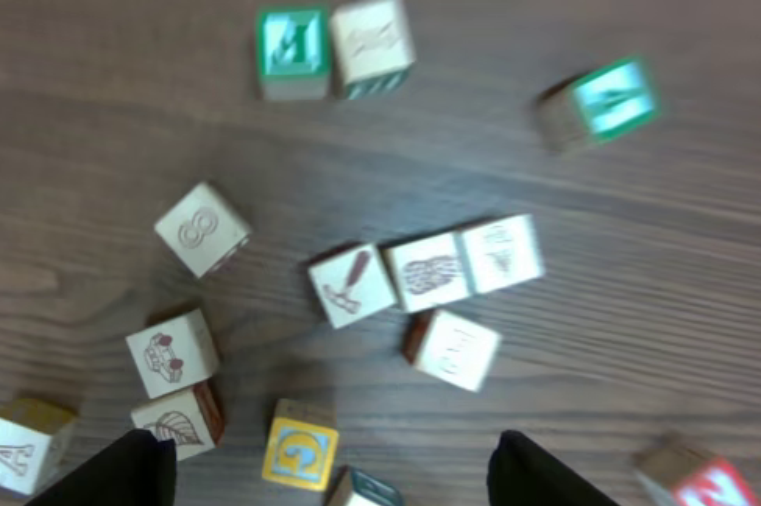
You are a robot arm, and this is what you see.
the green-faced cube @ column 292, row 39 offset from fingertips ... Left by 9 mm, up by 70 mm and forward by 172 mm.
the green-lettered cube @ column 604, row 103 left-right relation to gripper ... Right.
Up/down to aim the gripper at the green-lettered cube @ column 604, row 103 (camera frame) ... Up.
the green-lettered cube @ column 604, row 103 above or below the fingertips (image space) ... Above.
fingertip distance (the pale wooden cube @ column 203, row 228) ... 148 mm.
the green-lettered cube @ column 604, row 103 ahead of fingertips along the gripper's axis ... 163 mm.
